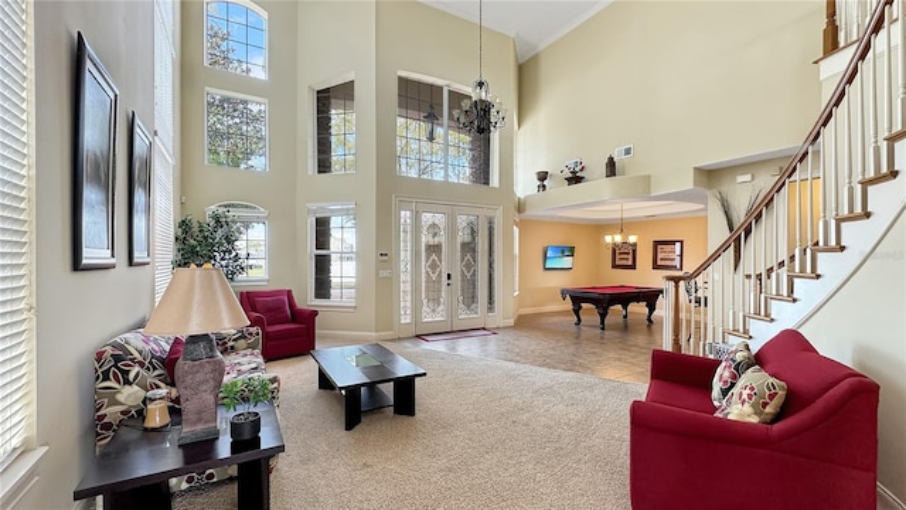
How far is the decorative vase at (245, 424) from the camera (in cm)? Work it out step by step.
Edge pixels: (229, 426), (260, 426)
True span: about 14.0 cm
Span in pixels = 260 - 229 = 31 px
Focal length: about 400 px
Distance from the camera = focal length * true span / span in pixels = 400 * 14.0 / 31 = 180.6 cm
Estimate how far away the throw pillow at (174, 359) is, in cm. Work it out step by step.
Edge pixels: (180, 338), (170, 385)
True span: about 32.3 cm
Span in pixels = sqrt((180 - 170)^2 + (385 - 338)^2) = 48 px
Distance from the camera = focal length * true span / span in pixels = 400 * 32.3 / 48 = 269.2 cm
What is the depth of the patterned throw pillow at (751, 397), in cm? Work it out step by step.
Edge pixels: (759, 366), (727, 419)
True span: about 29.8 cm
Span in pixels = sqrt((759 - 727)^2 + (419 - 366)^2) = 62 px
Distance from the camera = focal length * true span / span in pixels = 400 * 29.8 / 62 = 192.3 cm
